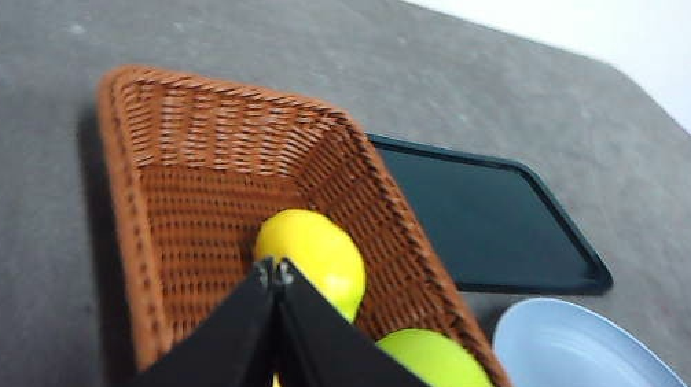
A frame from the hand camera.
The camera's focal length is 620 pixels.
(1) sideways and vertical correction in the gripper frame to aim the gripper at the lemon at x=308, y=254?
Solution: 1.8 cm to the right and 9.7 cm down
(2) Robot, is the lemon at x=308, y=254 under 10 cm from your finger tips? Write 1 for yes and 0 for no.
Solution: 0
